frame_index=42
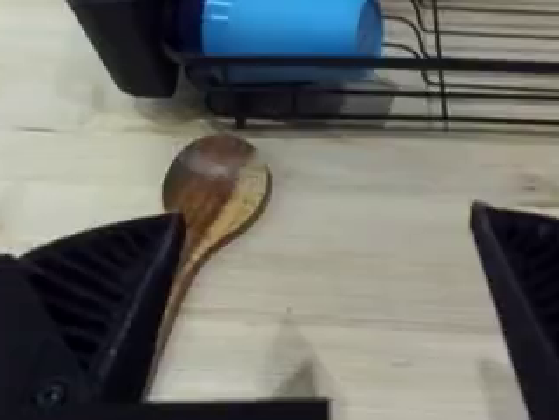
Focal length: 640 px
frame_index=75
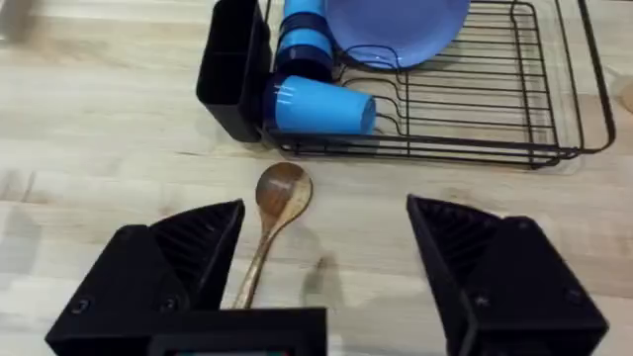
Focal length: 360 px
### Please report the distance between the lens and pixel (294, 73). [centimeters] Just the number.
45.8

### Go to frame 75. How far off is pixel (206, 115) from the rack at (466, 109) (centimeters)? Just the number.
37.1

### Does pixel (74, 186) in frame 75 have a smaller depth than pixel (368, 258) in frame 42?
No.

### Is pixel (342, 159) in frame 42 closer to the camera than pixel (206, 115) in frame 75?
Yes.

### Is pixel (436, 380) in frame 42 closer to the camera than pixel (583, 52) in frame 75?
Yes.

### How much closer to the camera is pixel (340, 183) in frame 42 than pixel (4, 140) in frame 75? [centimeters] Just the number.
8.3

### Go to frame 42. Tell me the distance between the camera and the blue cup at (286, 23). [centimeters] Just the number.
38.8

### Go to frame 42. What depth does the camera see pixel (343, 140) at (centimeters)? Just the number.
46.1

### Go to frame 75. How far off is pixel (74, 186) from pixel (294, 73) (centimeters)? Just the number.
33.9

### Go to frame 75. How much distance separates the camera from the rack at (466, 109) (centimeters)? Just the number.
50.7

